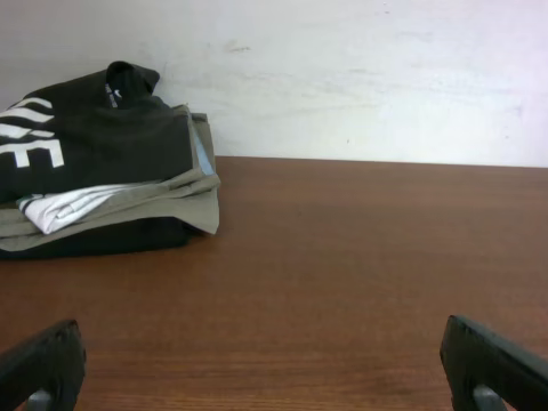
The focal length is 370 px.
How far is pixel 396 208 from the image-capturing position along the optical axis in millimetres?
503

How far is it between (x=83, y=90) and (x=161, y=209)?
24.1 cm

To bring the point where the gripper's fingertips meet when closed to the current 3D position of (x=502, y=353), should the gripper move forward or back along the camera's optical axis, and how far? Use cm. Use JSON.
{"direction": "back", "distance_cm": 2.2}

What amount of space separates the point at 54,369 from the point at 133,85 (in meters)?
0.490

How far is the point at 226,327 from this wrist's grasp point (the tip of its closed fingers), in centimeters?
23.2

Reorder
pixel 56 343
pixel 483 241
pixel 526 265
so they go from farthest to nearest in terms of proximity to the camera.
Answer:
pixel 483 241, pixel 526 265, pixel 56 343

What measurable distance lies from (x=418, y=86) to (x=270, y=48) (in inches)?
9.29

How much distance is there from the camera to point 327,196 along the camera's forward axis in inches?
20.60

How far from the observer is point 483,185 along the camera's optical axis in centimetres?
57.9

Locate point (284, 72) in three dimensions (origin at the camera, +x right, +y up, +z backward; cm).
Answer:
(1.6, 20.2, -56.3)

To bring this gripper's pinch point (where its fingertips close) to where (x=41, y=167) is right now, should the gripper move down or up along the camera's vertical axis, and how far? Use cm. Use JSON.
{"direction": "up", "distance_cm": 7.4}

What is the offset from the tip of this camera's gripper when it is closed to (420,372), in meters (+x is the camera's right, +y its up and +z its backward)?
(0.116, -0.095, -0.190)

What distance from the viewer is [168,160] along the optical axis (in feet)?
1.394

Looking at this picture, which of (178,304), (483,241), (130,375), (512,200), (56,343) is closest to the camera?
(56,343)

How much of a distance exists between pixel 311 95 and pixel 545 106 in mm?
375

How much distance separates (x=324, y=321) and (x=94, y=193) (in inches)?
10.56

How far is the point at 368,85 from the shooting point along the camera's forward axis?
1.883 ft

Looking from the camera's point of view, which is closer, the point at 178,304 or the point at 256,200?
the point at 178,304

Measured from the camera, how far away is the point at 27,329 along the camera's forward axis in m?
0.299

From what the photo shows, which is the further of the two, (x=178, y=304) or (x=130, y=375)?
(x=178, y=304)

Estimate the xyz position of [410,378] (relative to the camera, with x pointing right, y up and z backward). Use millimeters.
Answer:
(103, -131, -281)

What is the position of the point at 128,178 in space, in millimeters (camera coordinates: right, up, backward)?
(-160, 30, -404)

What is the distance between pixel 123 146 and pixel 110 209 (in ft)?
0.239

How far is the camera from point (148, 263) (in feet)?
1.249

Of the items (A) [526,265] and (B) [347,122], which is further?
(B) [347,122]

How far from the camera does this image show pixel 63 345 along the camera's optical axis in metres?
0.085

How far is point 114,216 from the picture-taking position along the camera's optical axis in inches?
15.16
